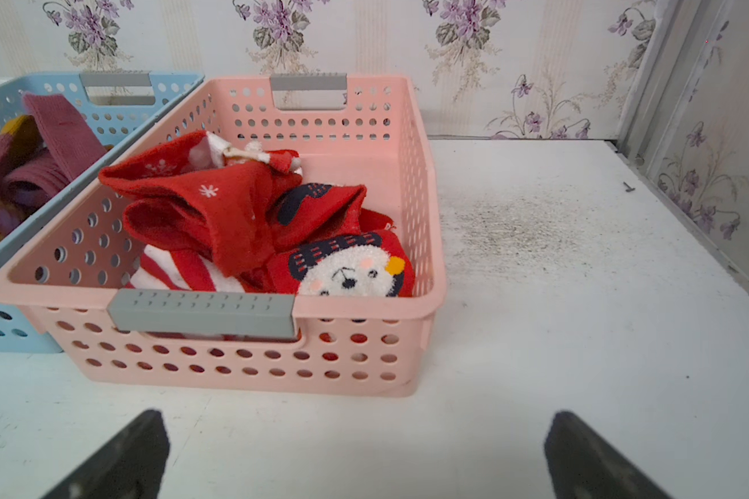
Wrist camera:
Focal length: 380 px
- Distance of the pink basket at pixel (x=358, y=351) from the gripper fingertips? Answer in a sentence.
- Distance from the claw tips to the pink basket is estimated at 9.0cm.
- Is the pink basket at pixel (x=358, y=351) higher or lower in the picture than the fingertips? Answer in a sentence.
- The pink basket at pixel (x=358, y=351) is higher in the picture.
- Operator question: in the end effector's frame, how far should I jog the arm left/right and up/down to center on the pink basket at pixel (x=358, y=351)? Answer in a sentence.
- The in-plane displacement from the gripper axis to the pink basket at pixel (x=358, y=351) amounts to 0.4cm right and 4.9cm down.
